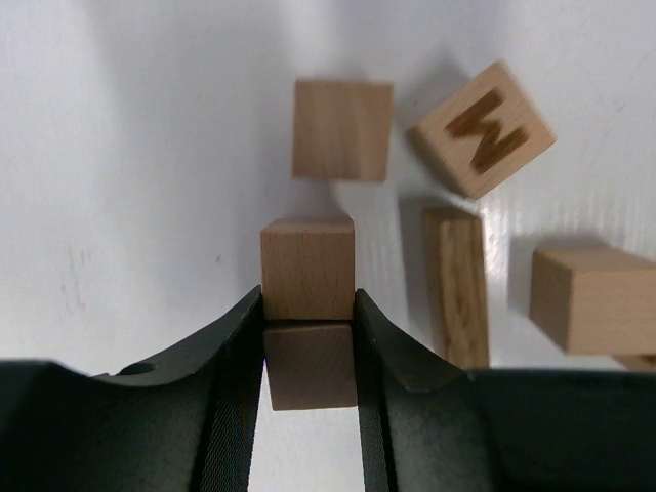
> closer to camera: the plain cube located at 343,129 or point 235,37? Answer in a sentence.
Between the plain cube located at 343,129 and point 235,37, the one closer to the camera is the plain cube located at 343,129.
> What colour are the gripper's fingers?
Black
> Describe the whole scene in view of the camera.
A dark two-fingered gripper reaches in from the bottom of the view, with wooden blocks between its fingers. More wooden blocks, one of them marked with a dark symbol, sit ahead and to the right on a pale, slightly shiny surface.
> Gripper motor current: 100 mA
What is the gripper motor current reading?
The gripper motor current reads 100 mA.
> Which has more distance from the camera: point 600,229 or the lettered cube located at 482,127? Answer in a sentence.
From the camera's viewpoint, the farther of the lettered cube located at 482,127 and point 600,229 is point 600,229.
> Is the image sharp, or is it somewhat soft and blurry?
Somewhat soft and blurry
